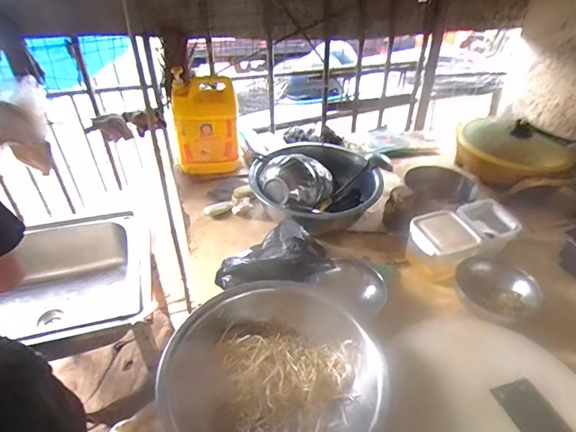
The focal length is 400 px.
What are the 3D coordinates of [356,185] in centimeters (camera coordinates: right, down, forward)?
(20.0, -9.0, 116.5)

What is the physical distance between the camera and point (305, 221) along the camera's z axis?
3.214ft

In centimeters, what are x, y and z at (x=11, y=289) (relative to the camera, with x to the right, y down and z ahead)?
(-90.3, 24.0, 129.6)

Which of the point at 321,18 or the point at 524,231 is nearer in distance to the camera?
the point at 524,231

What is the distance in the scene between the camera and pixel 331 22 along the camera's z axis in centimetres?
131.1

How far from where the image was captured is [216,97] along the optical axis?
3.934 ft

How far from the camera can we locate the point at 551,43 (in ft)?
4.354

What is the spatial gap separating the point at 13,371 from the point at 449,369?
831 millimetres

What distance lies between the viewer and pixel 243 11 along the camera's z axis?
1176 millimetres

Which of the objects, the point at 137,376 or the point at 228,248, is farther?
the point at 137,376

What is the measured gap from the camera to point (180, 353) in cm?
72.9

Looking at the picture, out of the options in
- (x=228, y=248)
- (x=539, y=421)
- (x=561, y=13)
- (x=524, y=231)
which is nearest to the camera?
(x=539, y=421)

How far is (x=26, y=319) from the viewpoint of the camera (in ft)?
4.451

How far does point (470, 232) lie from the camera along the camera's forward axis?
3.047 feet

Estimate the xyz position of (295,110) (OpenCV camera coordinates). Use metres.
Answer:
(0.031, -0.427, 1.605)

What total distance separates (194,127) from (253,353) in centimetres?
72.2

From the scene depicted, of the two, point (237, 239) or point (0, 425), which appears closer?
point (0, 425)

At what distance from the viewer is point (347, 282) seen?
0.862 m

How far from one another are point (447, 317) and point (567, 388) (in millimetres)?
235

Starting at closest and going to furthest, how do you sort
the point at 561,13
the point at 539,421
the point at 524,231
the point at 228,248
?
the point at 539,421, the point at 228,248, the point at 524,231, the point at 561,13

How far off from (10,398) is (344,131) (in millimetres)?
1262

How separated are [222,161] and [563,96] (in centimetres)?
114.2

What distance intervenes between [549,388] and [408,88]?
1119 millimetres
